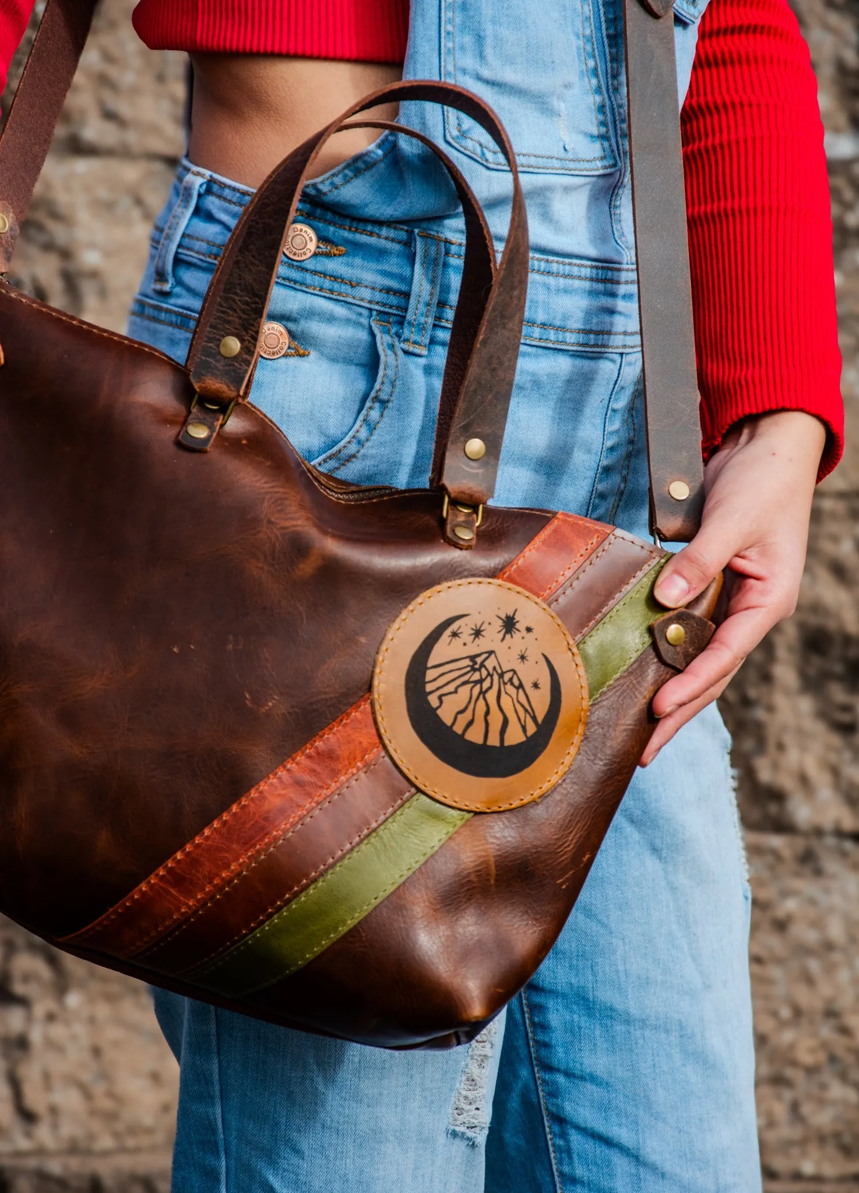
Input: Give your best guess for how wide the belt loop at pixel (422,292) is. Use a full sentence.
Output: To grasp the belt loop at pixel (422,292), the gripper must open about 1.2 centimeters.
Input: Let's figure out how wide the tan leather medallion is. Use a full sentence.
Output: Side to side, the width of the tan leather medallion is about 10.0 centimeters.
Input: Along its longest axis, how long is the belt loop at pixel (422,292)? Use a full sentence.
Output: The maximum extent of the belt loop at pixel (422,292) is roughly 5.7 centimeters.
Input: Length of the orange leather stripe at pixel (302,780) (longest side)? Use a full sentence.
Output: In the real world, the longest dimension of the orange leather stripe at pixel (302,780) is about 27.5 centimeters.
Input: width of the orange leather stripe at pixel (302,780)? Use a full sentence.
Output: The orange leather stripe at pixel (302,780) is approximately 2.1 centimeters in width.
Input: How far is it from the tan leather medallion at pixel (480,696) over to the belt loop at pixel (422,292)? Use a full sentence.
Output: The distance separating the tan leather medallion at pixel (480,696) and the belt loop at pixel (422,292) is roughly 20.0 centimeters.
